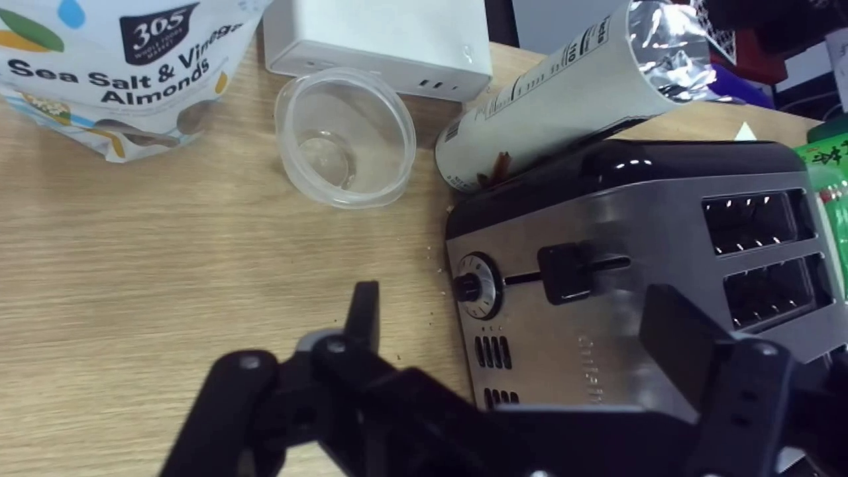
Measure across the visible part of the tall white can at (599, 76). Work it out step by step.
True size ≈ 20.0 cm
Opposite edges: (436, 142), (703, 35)
Size in pixels = √((703 − 436)² + (142 − 35)²) = 288 px
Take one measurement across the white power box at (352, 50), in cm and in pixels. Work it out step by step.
True size ≈ 17.7 cm
Opposite edges: (264, 50), (489, 50)
Size in pixels = 489 − 264 = 225 px
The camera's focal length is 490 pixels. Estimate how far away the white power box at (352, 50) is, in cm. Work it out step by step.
Depth = focal length × true size / size in pixels = 490 × 17.7 / 225 = 38.5 cm
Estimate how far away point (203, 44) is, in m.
0.21
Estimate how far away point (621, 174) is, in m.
0.27
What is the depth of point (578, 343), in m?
0.29
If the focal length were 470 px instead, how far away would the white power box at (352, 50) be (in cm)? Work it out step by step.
Depth = focal length × true size / size in pixels = 470 × 17.7 / 225 = 37.0 cm
